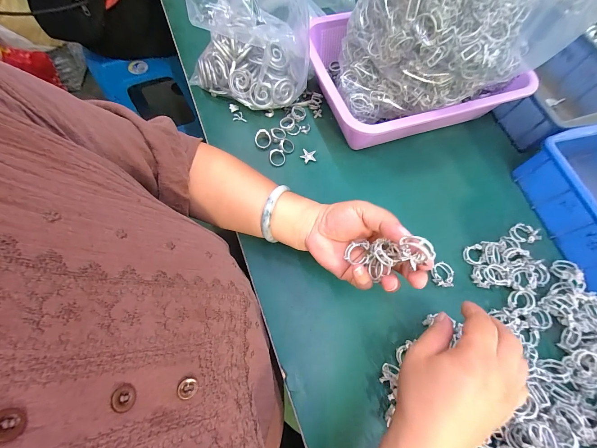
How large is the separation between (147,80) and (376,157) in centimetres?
87.4

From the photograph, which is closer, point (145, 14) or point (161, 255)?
point (161, 255)

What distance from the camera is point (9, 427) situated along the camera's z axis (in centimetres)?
10.5

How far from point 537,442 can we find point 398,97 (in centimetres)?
39.2

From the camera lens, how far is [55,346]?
0.127 m

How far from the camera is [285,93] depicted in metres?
0.390

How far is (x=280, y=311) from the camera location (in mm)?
314

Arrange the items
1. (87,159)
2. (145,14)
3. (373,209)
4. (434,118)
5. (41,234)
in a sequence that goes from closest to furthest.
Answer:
(41,234) → (87,159) → (373,209) → (434,118) → (145,14)

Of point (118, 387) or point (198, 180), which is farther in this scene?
point (198, 180)

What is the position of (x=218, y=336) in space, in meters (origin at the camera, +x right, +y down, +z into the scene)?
(-0.061, 0.086, 0.195)

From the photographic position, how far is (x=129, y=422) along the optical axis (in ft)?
0.453

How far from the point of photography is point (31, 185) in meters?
0.139

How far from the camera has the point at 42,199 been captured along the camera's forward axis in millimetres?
141

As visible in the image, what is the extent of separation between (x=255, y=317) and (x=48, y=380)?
14.6 cm

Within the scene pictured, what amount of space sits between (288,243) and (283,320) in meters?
0.094

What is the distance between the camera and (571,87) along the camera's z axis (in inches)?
17.43

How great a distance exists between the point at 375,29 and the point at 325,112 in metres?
0.138

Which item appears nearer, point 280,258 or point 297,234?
point 297,234

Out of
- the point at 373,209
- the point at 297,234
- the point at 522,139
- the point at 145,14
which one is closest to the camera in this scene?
the point at 373,209

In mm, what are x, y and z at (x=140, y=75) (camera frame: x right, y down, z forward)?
(-518, -486, 843)

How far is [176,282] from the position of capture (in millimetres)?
183

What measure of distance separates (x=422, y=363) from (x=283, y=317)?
160 millimetres

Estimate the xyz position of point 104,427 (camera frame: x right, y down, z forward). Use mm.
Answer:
(-98, 102, 129)
